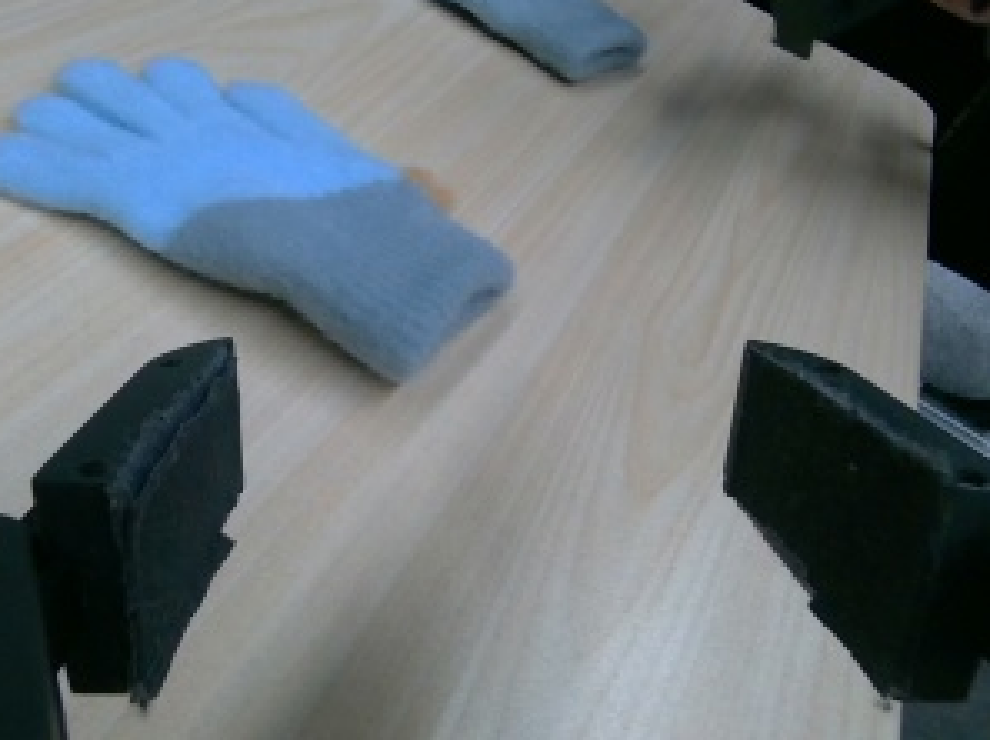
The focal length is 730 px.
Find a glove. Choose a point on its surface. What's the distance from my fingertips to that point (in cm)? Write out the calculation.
Where the fingertips would meet: at (485, 388), depth ≈ 11.4 cm
Glove: at (201, 165), depth ≈ 18.7 cm
Forward = object depth − fingertip depth = 18.7 − 11.4 = 7.3 cm
Right of the fingertips ≈ -6.7 cm
Down from the fingertips ≈ -5.3 cm
Straight-line distance = √(forward² + right² + down²) = √(7.3² + (-6.7)² + (-5.3)²) = 11.2 cm
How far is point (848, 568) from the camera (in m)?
0.078
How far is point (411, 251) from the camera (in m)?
0.178
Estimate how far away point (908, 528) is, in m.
0.070
